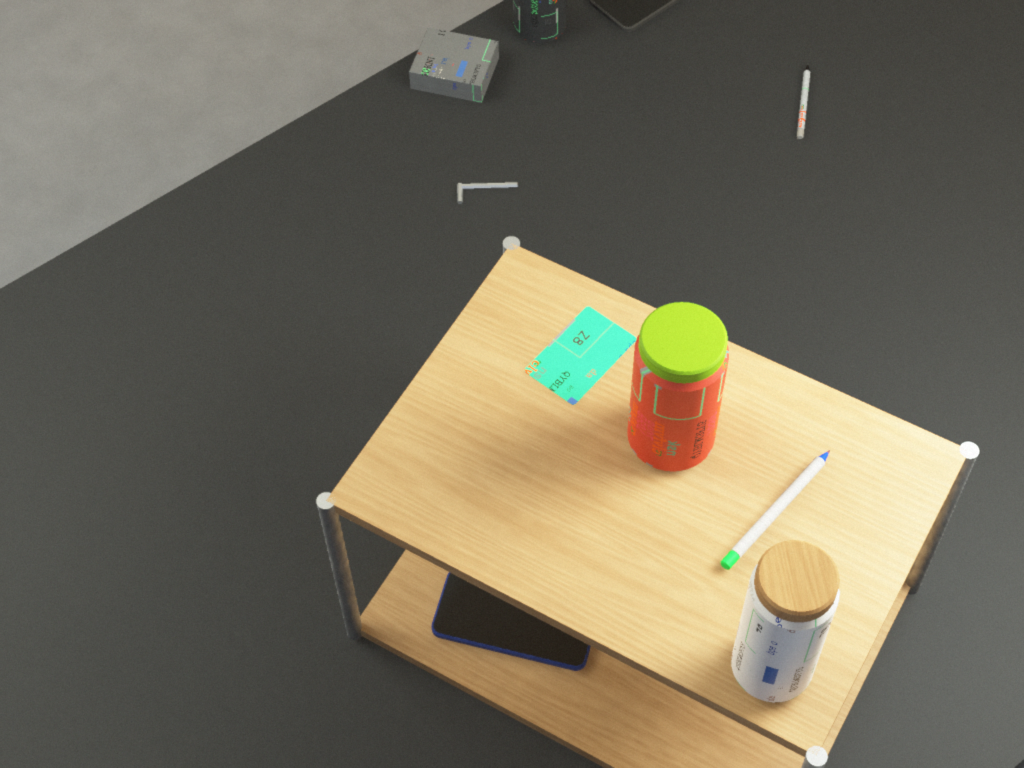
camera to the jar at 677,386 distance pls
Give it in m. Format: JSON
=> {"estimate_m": 1.2}
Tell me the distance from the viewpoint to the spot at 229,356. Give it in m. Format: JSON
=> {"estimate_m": 1.7}
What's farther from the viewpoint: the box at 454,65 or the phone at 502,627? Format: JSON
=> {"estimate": "box"}
